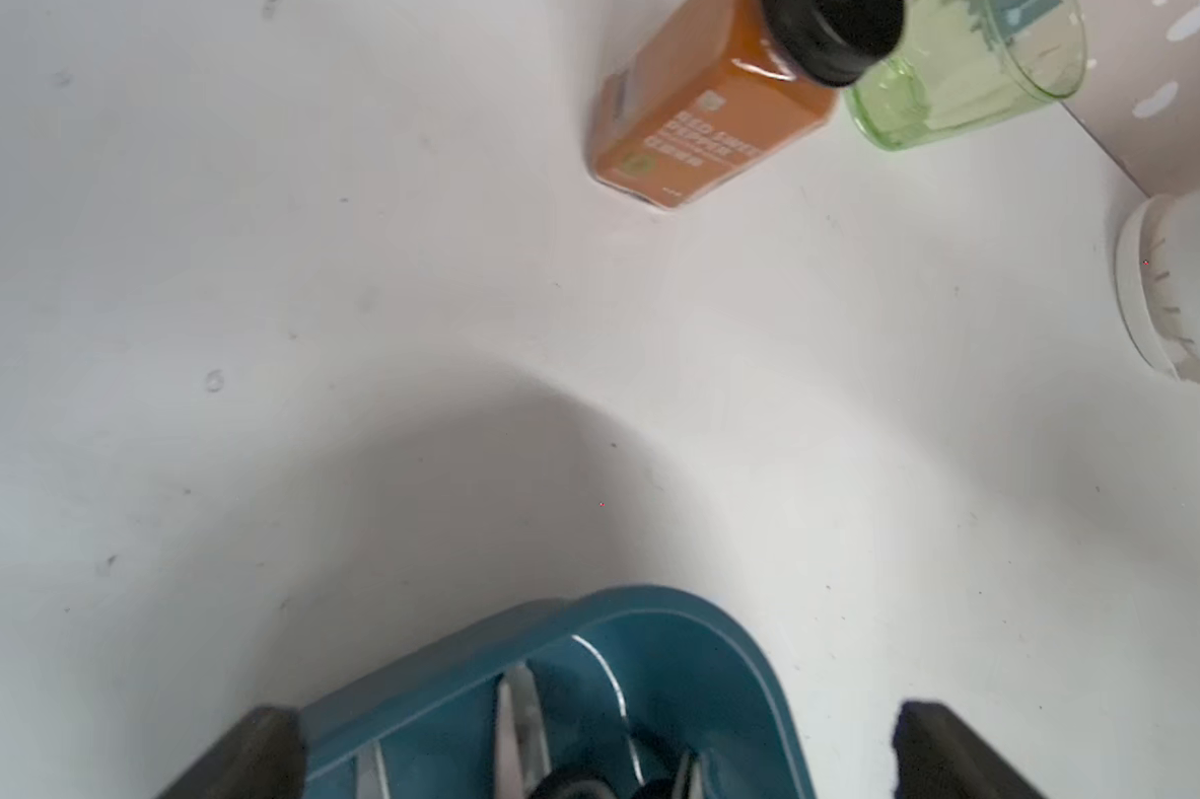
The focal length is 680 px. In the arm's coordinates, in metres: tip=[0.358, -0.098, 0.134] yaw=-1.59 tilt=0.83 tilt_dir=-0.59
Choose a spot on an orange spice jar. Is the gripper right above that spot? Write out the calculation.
Orange spice jar: pixel (791, 17)
Going straight down, the gripper lands at: (457, 647)
Offset right in the picture ≈ 0.070 m
Offset up in the picture ≈ 0.144 m
Picture right, in the arm's axes = (cos(yaw), sin(yaw)) = (cos(-1.59), sin(-1.59)) = (-0.019, -1.000)
Picture up, in the arm's axes = (-sin(yaw), cos(yaw)) = (1.000, -0.019)
Move = offset right × picture right + offset up × picture up = 0.070 × (-0.019, -1.000) + 0.144 × (1.000, -0.019) = (0.143, -0.073) m
Goal = tip + move = (0.358, -0.098) + (0.143, -0.073) = (0.501, -0.171) m
Distance to move = √(0.143² + (-0.073)²) = 0.161 m
Lined up (within 0.02 m)? 0.161 ≥ 0.02, so no
